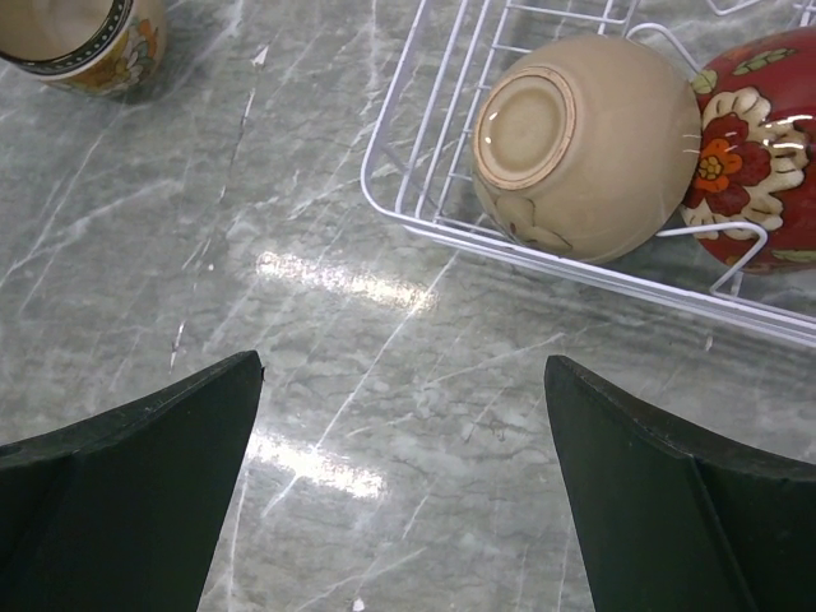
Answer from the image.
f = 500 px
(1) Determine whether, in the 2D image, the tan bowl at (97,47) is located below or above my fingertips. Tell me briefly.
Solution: In the 2D image, the tan bowl at (97,47) is above the fingertips.
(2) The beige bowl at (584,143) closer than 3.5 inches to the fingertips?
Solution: No
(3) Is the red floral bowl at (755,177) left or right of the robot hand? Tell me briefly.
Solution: Relative to the end effector, the red floral bowl at (755,177) falls on the right.
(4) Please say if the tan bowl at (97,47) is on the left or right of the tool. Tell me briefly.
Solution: Horizontally, the tan bowl at (97,47) is offset from the gripper to the left.
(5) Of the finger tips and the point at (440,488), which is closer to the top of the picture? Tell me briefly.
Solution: The finger tips are nearer the top of the picture than the point at (440,488).
